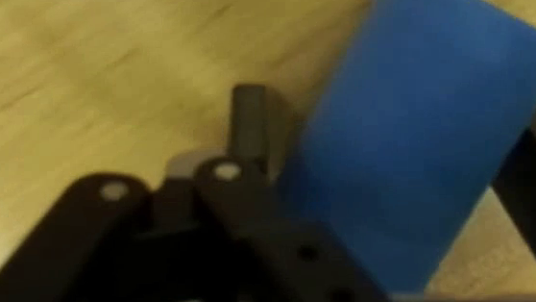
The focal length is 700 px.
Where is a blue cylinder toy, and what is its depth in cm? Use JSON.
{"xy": [426, 123], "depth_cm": 13.6}
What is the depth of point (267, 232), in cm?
9.9
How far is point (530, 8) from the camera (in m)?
0.162
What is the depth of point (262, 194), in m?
0.117
